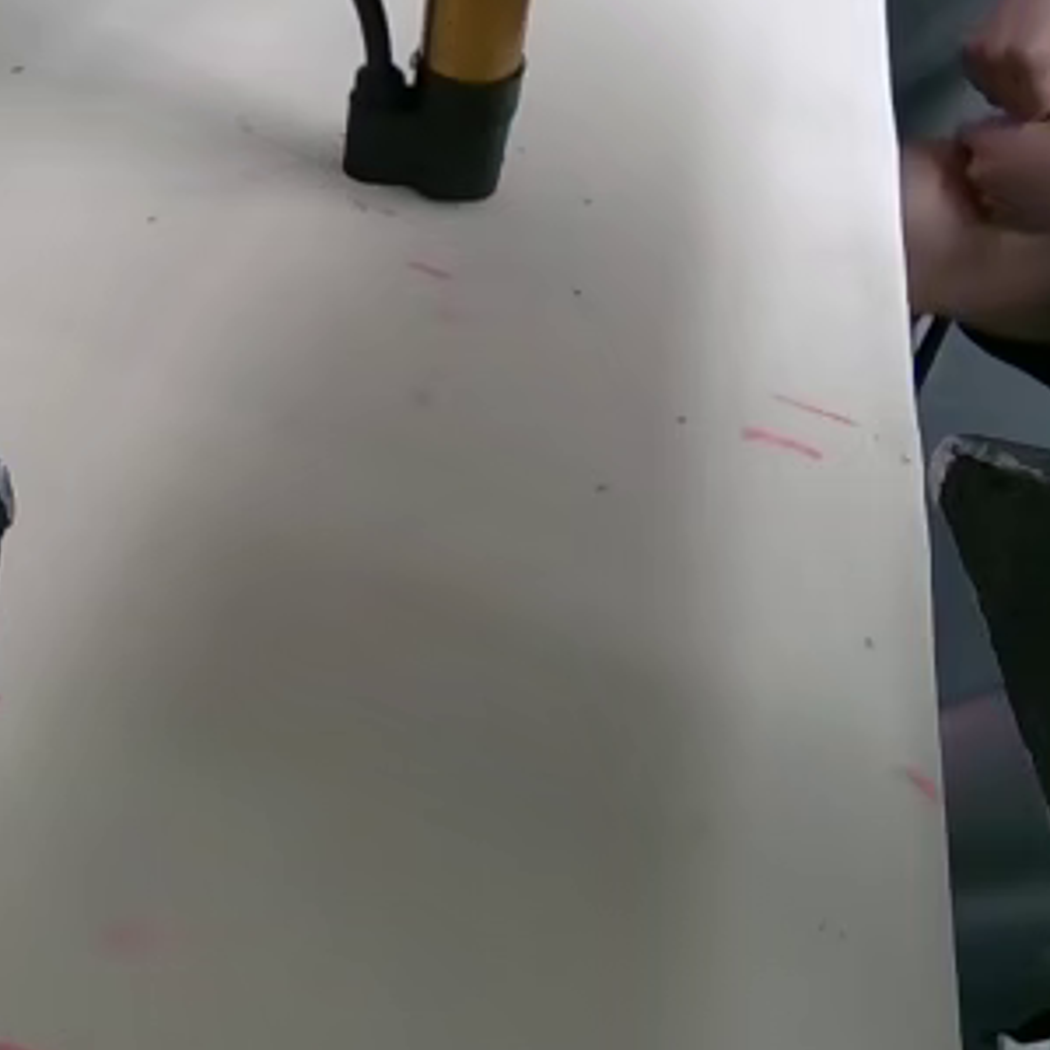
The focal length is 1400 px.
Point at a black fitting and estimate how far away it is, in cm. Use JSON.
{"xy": [428, 138], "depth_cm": 36.9}
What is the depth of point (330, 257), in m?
0.358
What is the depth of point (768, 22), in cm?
57.0
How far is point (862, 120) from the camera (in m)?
0.511
